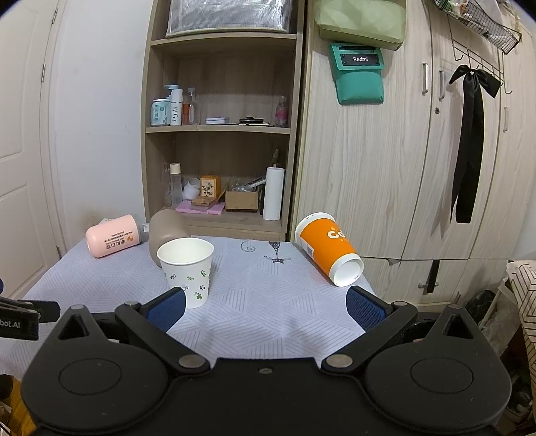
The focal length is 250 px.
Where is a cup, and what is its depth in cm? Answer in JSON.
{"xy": [188, 253], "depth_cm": 33.3}
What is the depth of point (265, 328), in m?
0.299
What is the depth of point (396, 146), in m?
0.611
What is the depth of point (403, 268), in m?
0.776
